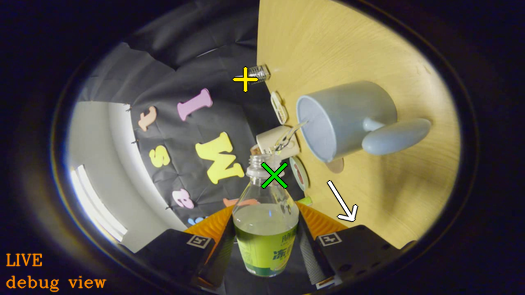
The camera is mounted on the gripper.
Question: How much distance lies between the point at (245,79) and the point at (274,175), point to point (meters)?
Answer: Approx. 0.808 meters

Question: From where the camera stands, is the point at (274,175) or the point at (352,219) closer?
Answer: The point at (274,175)

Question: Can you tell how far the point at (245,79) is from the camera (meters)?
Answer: Approx. 0.699 meters

